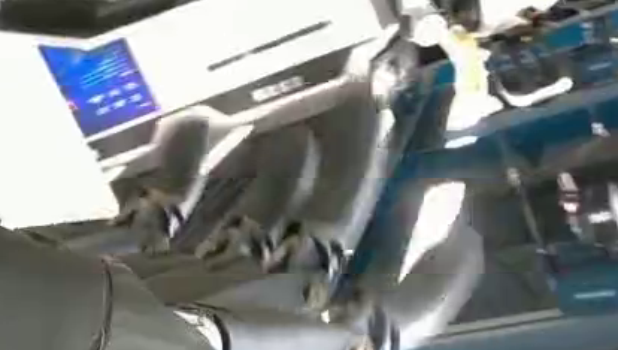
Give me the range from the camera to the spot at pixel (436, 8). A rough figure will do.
183 cm

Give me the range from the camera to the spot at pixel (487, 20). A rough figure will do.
173 cm

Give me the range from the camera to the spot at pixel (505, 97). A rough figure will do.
189 cm

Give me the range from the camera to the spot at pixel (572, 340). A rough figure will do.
217 cm

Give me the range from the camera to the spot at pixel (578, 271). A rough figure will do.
199 cm

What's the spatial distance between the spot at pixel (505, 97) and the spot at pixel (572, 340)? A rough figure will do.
88 cm

